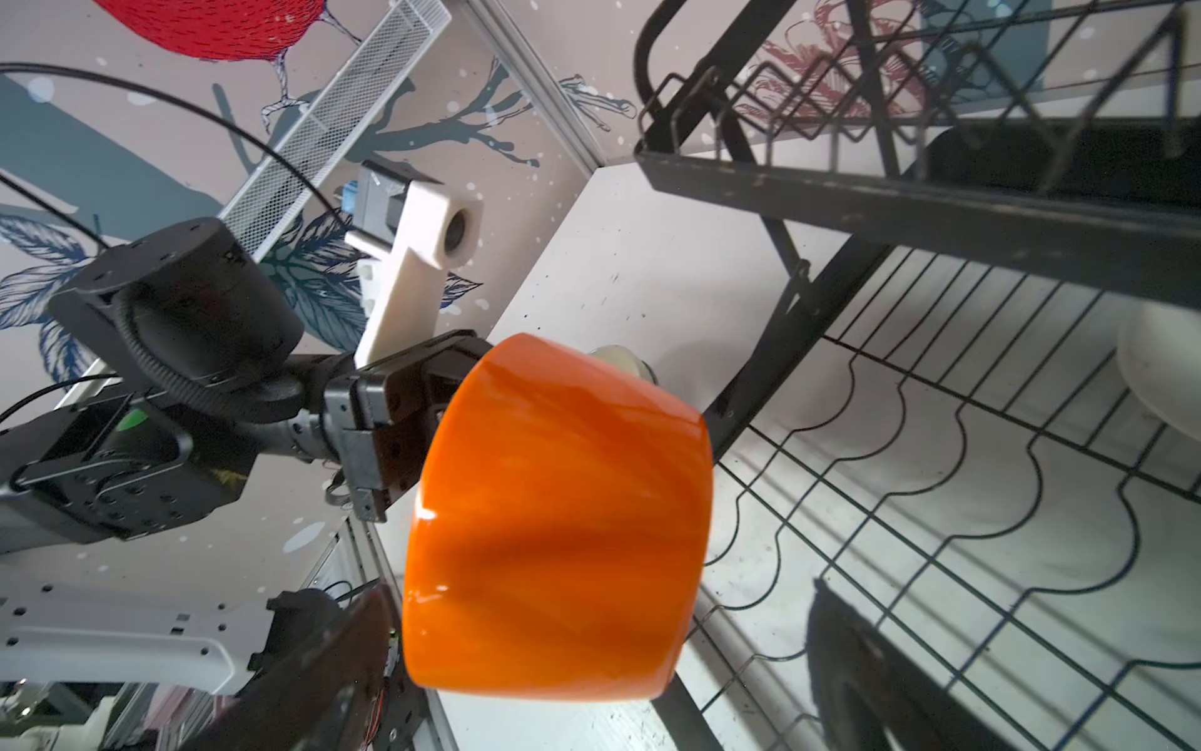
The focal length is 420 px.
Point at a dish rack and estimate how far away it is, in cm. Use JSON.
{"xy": [1023, 569], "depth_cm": 21.7}
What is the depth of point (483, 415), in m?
0.11
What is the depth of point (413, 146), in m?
0.67
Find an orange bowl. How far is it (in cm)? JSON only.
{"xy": [560, 533], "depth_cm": 10.6}
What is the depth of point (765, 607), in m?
0.29
